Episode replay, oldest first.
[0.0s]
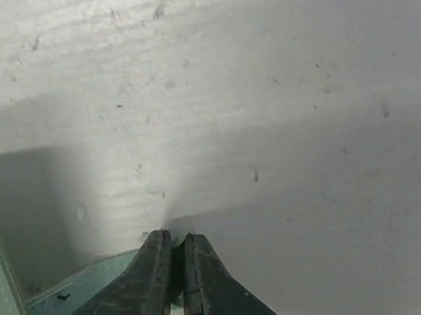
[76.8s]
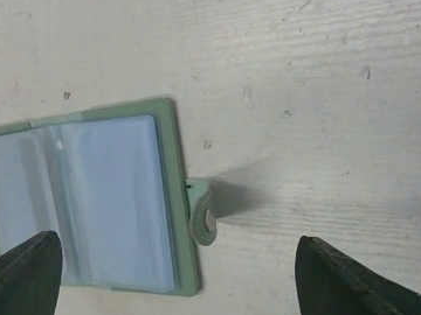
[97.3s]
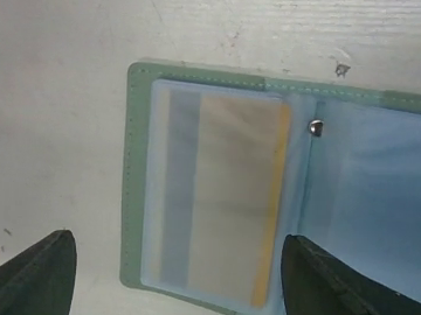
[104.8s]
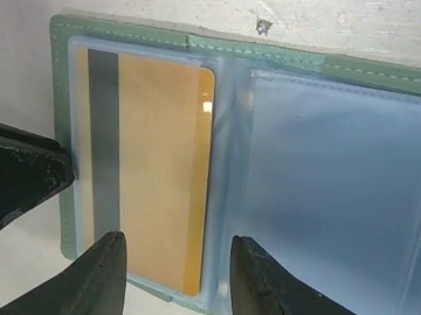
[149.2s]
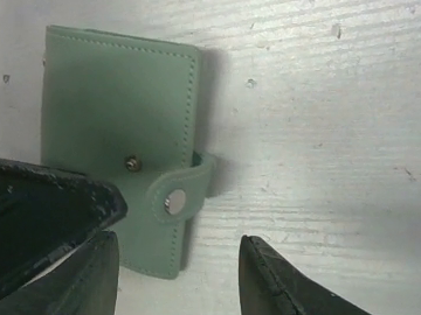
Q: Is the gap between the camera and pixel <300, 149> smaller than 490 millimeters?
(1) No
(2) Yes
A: 2
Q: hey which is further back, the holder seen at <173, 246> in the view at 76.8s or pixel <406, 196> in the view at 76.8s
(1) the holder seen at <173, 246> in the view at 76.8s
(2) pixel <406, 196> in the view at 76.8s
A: 1
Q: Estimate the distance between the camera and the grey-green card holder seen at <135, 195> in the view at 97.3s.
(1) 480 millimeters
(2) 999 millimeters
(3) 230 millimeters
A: 3
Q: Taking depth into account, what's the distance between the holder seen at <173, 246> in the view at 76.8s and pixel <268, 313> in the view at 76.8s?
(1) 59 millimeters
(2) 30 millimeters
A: 1
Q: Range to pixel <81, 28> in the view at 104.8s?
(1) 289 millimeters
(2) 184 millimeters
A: 2
